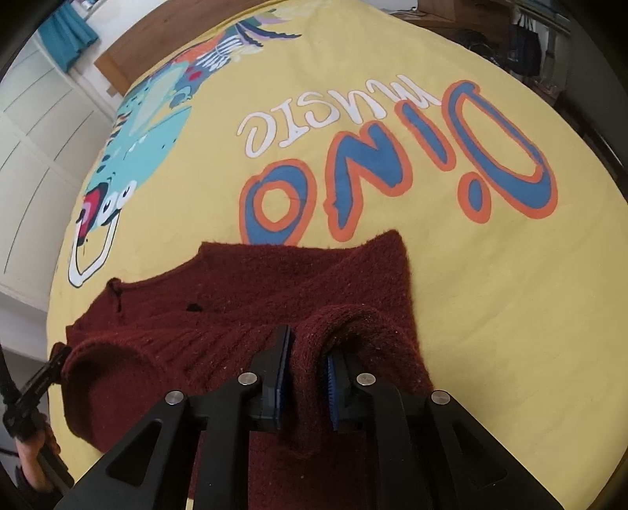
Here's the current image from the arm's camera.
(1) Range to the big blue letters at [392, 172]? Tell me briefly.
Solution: Looking through the camera, the big blue letters at [392, 172] is about 198 millimeters away.
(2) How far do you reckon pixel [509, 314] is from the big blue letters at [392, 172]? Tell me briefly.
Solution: The real-world distance between pixel [509, 314] and the big blue letters at [392, 172] is approximately 155 millimeters.
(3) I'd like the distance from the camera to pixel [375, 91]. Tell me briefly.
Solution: In camera coordinates, pixel [375, 91] has a depth of 267 millimeters.
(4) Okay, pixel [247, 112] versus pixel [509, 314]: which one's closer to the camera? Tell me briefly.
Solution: Comparing how far pixel [247, 112] and pixel [509, 314] are from the camera, the nearer is pixel [509, 314].
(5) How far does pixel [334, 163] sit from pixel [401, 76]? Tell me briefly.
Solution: The straight-line distance between pixel [401, 76] and pixel [334, 163] is 238 millimeters.
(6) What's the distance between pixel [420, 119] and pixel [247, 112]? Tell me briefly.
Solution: Going straight from pixel [420, 119] to pixel [247, 112] covers 265 millimeters.
